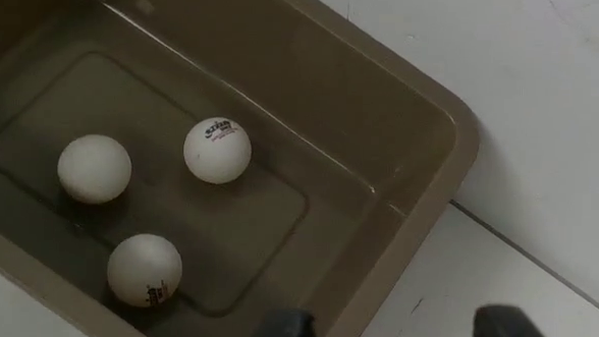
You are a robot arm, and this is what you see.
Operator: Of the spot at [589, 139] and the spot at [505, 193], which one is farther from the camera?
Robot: the spot at [505, 193]
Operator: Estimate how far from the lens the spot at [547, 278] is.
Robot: approx. 58.7 cm
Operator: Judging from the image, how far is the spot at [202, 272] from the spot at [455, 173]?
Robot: approx. 15.7 cm
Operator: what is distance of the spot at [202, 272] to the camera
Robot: approx. 53.7 cm
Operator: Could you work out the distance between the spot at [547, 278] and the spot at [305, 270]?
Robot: approx. 16.1 cm
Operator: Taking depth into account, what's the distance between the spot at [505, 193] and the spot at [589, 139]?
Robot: approx. 8.7 cm
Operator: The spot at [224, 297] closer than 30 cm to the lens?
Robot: no
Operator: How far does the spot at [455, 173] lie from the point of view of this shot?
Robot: approx. 49.0 cm
